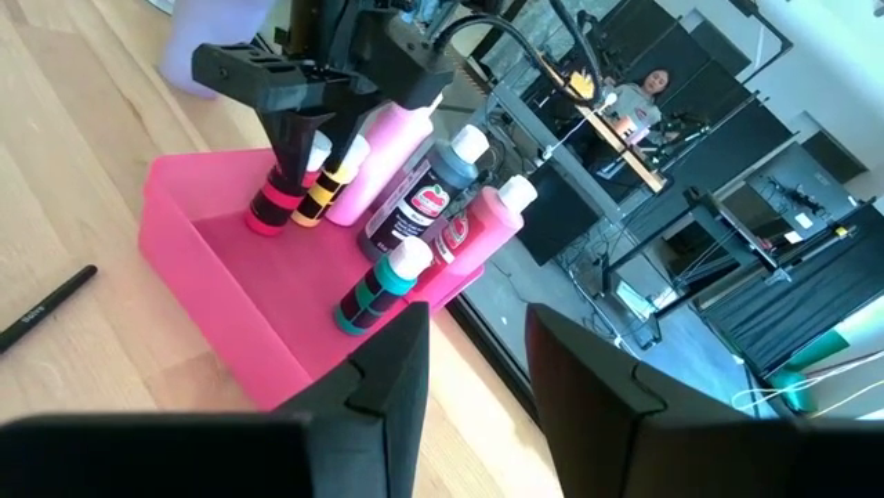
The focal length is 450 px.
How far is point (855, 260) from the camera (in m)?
3.980
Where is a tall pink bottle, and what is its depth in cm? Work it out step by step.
Position in the image: (479, 228)
Edges: (414, 295), (528, 181)
Apparent size = √((528 - 414)² + (295 - 181)²) = 161 px
Physical size ≈ 15.4 cm
Distance from the camera = focal length · physical size / apparent size = 450 · 15.4 / 161 = 43.0 cm
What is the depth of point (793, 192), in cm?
258.0
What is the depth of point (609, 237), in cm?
328.5
